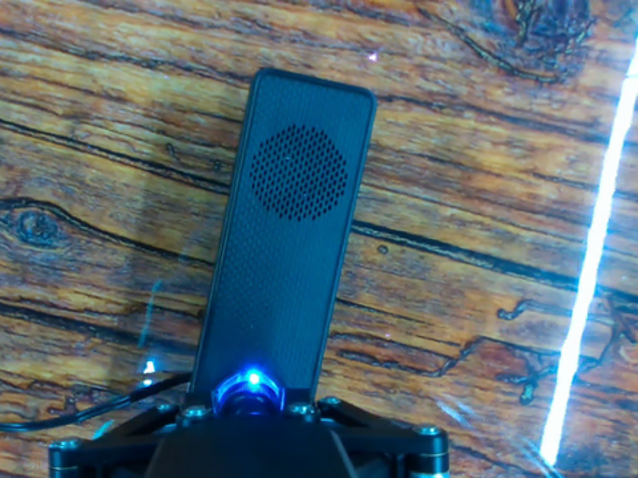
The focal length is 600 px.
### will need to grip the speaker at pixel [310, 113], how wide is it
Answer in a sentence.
Edge to edge, the speaker at pixel [310, 113] spans 2.3 inches.

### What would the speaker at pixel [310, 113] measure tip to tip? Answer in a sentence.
The physical length of the speaker at pixel [310, 113] comes to roughly 5.4 inches.

